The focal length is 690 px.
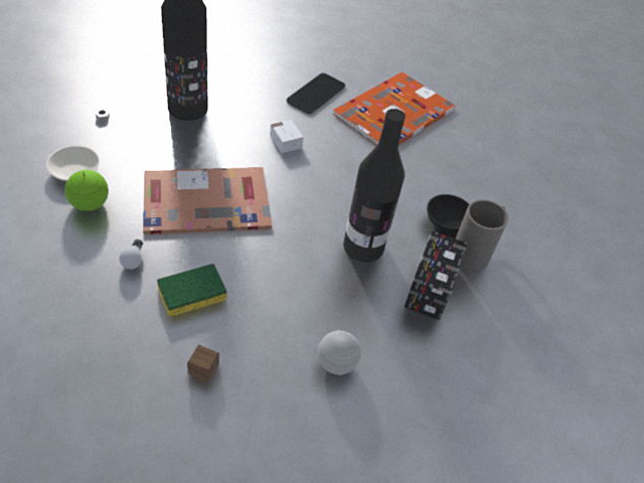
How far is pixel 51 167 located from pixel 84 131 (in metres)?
0.131

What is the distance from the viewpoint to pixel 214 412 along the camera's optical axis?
1.005 metres

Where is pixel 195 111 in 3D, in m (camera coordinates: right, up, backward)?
(-0.263, 0.271, -1.420)

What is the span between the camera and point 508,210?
135.9 centimetres

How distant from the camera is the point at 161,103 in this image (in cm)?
146.0

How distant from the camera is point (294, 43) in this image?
65.55 inches

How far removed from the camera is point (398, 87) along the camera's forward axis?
5.160ft

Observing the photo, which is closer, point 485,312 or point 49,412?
point 49,412

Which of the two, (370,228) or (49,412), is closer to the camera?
(49,412)

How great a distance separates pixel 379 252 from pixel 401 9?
883 millimetres

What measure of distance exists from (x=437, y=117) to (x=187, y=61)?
0.553m

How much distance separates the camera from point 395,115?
3.378 ft

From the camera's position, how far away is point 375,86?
5.204ft

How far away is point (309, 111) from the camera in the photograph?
1485 millimetres

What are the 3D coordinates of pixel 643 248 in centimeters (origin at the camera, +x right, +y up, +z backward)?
(61.5, -1.3, -133.3)

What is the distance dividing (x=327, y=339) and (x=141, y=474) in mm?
326

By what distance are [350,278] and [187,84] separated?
52.1 centimetres

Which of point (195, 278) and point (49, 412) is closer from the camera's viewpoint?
point (49, 412)

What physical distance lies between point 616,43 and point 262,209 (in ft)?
3.741

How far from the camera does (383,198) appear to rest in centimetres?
111.0

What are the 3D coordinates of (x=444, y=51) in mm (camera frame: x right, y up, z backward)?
(303, 471, -1713)
